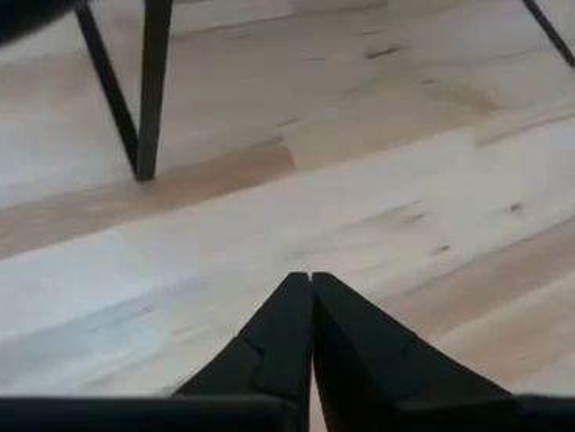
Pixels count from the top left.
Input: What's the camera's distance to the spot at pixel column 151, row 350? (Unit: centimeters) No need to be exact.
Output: 27 centimeters from the camera.
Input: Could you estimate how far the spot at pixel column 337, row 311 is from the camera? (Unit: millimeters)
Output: Looks like 85 millimeters.
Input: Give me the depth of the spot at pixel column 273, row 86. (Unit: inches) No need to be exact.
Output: Maybe 14 inches.
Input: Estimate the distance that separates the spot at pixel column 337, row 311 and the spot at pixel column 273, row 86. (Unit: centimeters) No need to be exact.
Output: 30 centimeters
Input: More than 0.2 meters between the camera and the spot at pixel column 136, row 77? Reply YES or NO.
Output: YES
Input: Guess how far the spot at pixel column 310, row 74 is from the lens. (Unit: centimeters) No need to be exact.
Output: It's 38 centimeters away.
